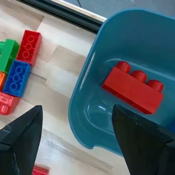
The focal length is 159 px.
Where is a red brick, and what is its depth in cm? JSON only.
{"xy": [132, 87], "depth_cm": 26.4}
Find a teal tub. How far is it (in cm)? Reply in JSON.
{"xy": [139, 44], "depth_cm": 25.2}
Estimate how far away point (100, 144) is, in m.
0.203
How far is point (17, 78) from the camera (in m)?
0.301
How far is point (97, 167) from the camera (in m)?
0.281
